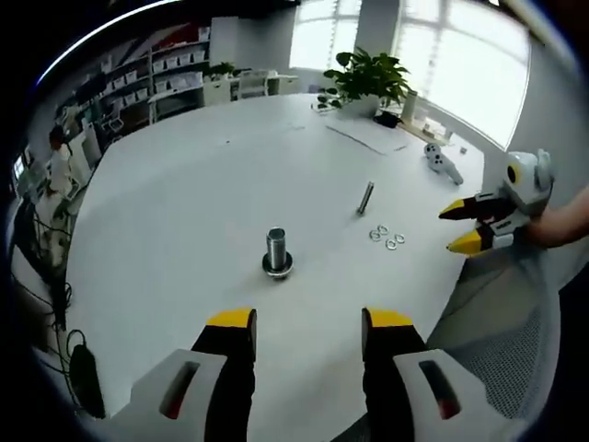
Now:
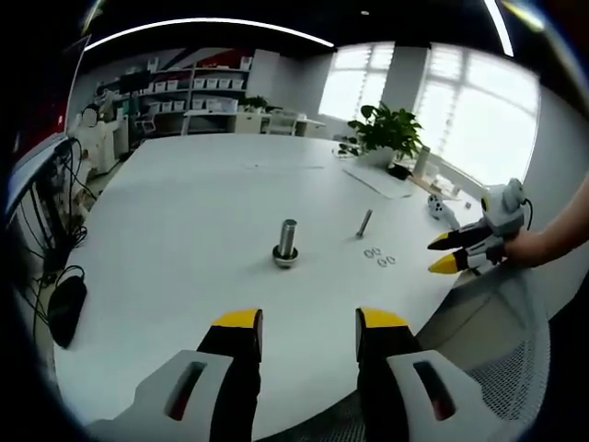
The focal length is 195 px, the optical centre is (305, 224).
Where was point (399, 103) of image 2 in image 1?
[377, 47]
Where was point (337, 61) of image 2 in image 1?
[301, 13]
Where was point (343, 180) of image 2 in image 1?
[328, 138]
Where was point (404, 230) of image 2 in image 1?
[406, 193]
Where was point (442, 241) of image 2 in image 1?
[456, 210]
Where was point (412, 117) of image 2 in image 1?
[396, 61]
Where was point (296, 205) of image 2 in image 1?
[281, 184]
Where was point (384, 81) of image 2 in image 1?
[356, 26]
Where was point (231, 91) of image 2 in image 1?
[193, 64]
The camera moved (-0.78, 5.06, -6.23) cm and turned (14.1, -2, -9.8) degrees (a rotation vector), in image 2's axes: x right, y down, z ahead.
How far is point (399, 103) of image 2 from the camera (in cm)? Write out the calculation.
Same point in image 1: (377, 47)
Lens distortion: too large to triangulate
Depth ≈ 220.0 cm
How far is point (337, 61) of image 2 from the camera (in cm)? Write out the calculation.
Same point in image 1: (301, 13)
Lens distortion: too large to triangulate
Depth ≈ 296.3 cm
